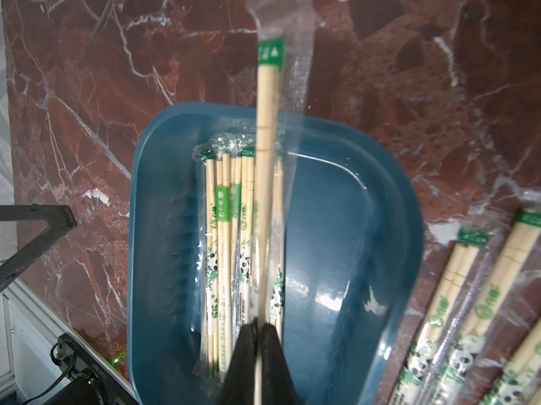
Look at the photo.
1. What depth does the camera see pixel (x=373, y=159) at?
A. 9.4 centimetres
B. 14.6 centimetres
A
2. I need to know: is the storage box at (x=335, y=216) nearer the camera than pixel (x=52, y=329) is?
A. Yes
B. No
A
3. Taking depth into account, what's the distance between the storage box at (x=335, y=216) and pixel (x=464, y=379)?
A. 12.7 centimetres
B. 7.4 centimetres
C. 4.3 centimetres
A
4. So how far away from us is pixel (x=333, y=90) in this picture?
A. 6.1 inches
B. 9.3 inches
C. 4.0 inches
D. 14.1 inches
A
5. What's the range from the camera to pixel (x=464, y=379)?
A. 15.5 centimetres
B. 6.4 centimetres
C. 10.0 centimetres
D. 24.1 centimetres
A
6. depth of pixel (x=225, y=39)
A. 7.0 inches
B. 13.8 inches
A
